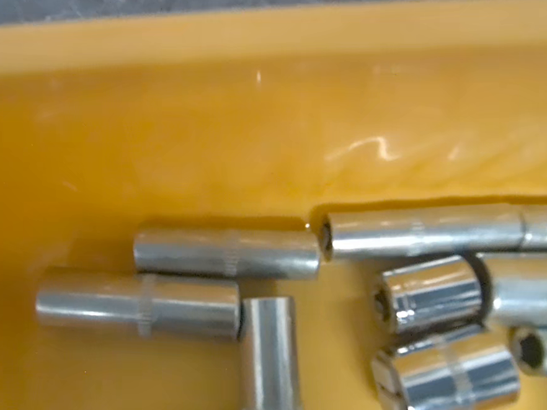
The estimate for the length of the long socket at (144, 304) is 5 centimetres.
